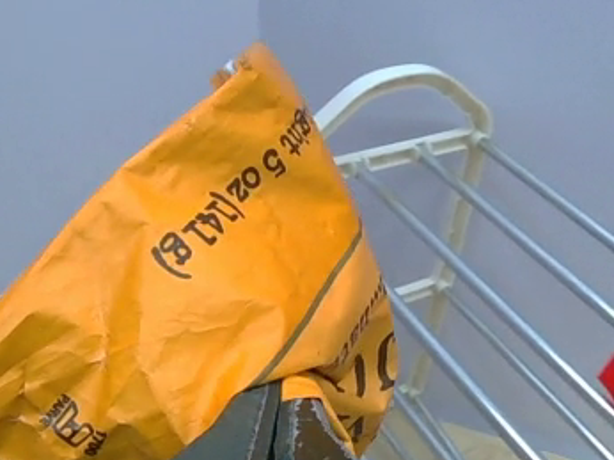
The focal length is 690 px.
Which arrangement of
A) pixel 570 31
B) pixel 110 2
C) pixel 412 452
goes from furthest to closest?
pixel 412 452 → pixel 570 31 → pixel 110 2

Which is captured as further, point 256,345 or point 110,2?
point 110,2

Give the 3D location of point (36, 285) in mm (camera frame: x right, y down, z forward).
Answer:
(-48, 10, 123)

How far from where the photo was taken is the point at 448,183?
0.58m

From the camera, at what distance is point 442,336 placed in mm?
716

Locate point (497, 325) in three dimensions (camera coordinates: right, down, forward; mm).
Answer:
(191, 96, 686)

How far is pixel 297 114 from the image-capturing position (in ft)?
0.49

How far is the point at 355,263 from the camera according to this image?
151 mm

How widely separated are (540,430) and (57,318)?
71.6 cm

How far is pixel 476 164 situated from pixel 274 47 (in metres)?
0.20

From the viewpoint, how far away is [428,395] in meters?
0.76

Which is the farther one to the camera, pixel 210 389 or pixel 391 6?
pixel 391 6

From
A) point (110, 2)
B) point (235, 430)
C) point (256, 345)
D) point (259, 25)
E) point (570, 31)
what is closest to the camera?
point (235, 430)

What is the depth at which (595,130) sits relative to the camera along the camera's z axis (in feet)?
1.78

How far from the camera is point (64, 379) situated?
0.12 m

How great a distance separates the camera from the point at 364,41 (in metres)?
0.57

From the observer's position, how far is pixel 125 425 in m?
0.12

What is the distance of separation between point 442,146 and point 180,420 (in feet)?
1.54

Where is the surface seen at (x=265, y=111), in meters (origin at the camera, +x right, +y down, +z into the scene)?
(-0.009, -0.024, 0.145)

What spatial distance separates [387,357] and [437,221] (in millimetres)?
483

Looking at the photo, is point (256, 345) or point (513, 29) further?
point (513, 29)

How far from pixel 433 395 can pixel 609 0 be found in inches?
17.42
